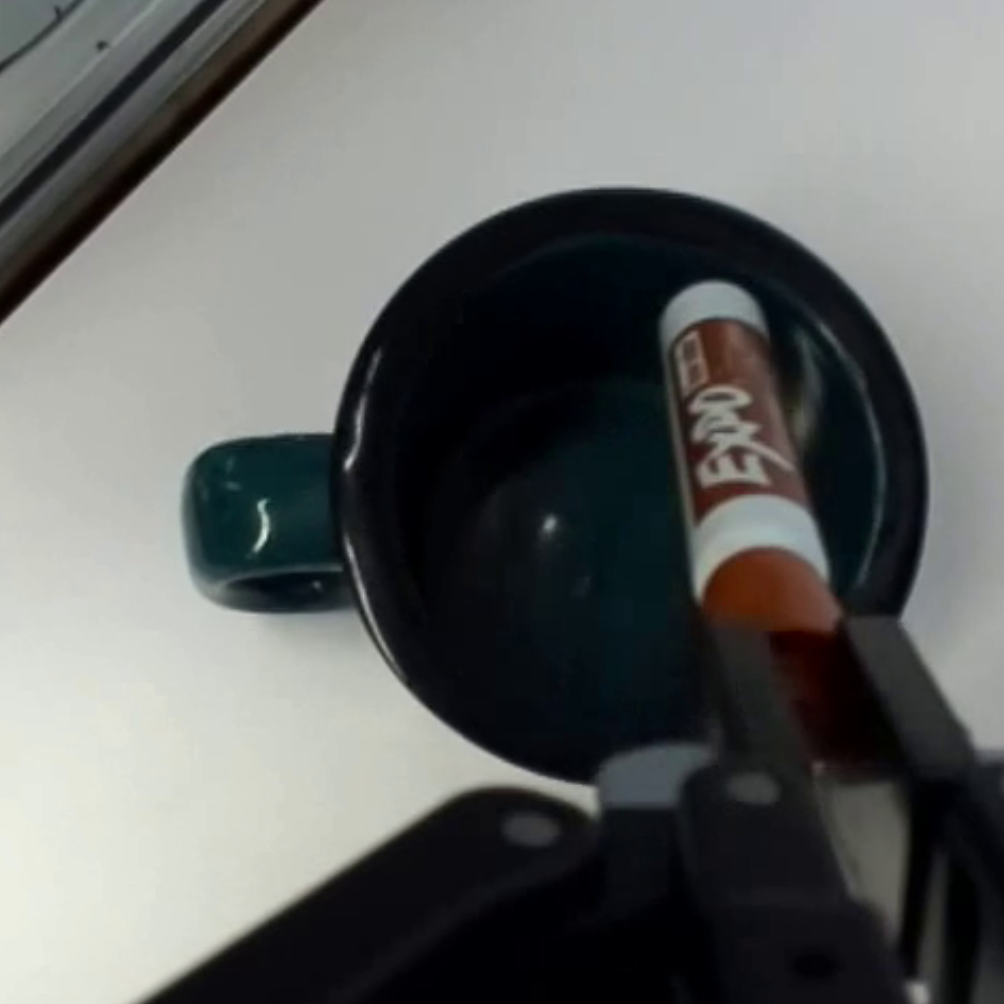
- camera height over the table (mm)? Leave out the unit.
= 352
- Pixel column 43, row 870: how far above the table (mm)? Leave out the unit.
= 0
